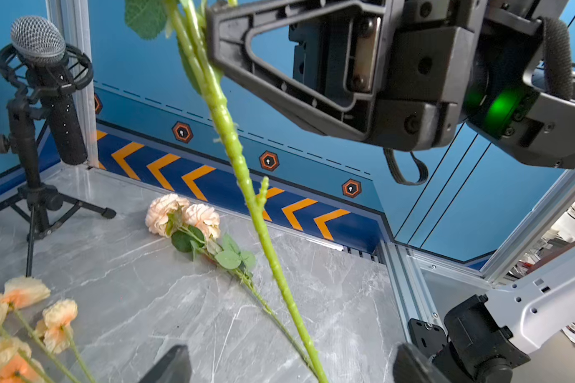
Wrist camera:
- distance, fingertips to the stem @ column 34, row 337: 380 mm
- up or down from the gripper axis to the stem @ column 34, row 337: down
